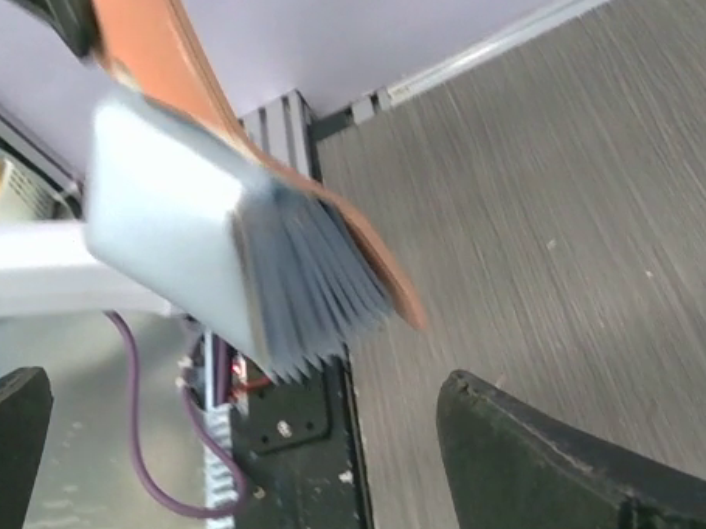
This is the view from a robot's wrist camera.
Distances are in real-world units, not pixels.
What is the distance between the spot at (154, 0) and the spot at (67, 138), measured point to point?

around 26.2 inches

need distance the spot at (334, 155) to the spot at (225, 380)

around 9.8 inches

Which has the larger depth value, the spot at (663, 70) or the spot at (334, 155)?

the spot at (334, 155)

Which one is less deep in the scene, the spot at (50, 73) or the spot at (154, 0)?

the spot at (154, 0)

Range to the spot at (225, 380)?

around 22.6 inches

How far into the scene is the spot at (340, 155), counting from the camera?

around 26.4 inches

How far is the spot at (67, 138) from where the picture was taken?

around 29.2 inches

